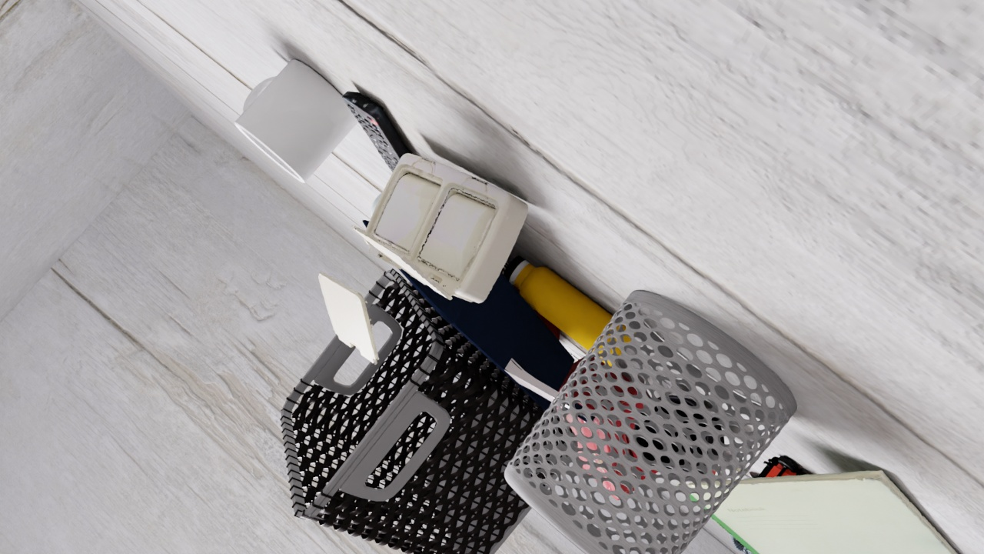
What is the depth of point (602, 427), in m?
0.911
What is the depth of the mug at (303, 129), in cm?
74.8
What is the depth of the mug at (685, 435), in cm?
78.5
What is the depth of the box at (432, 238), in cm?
57.8
